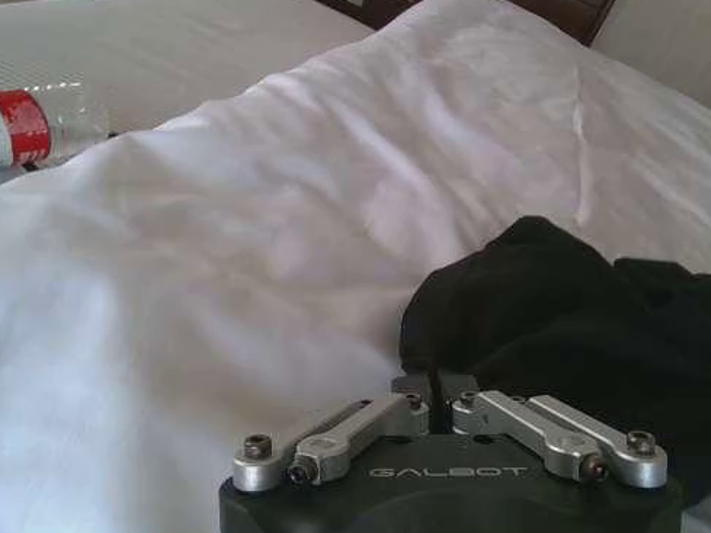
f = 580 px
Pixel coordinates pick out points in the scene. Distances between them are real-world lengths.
- What is the Euclidean distance between point 160,353 and point 31,514?
- Roughly 5.9 cm.
- Depth reading at point 127,356?
- Depth: 19.6 cm.
- Tell me which of point 708,257 and point 255,479 is more distant from the lens.
- point 708,257
- Looking at this photo, what's the depth of point 451,208?
- I'd say 35.7 cm.
- Check: point 160,353 nearer than 8.6 cm to camera? Answer yes or no.
- No.
- Need to know how much deeper point 575,256 is than point 31,514.
- 10.9 cm more distance.
- Tell me the distance between point 451,208 and point 255,479.
- About 25.9 cm.
